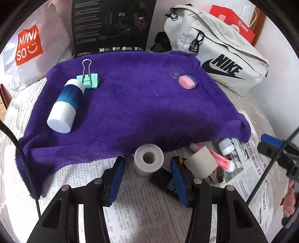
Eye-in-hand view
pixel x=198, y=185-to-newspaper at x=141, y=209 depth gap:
1.3 inches
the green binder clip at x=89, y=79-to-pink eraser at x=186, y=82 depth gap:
1.5 inches
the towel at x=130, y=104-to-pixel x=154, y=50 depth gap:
5.5 inches
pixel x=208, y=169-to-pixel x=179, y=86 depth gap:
4.4 inches
